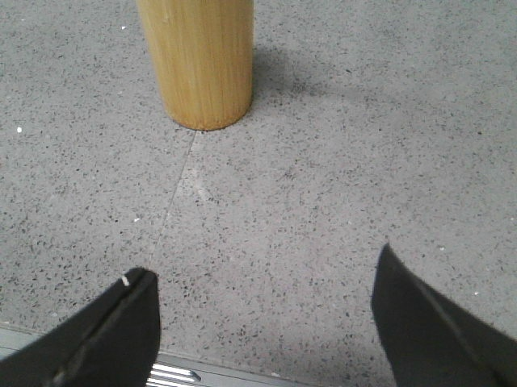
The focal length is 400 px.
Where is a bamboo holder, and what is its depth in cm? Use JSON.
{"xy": [199, 39], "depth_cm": 26.4}
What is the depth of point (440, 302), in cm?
8.7
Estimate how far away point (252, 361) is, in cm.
24.2
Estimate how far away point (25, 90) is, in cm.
36.5
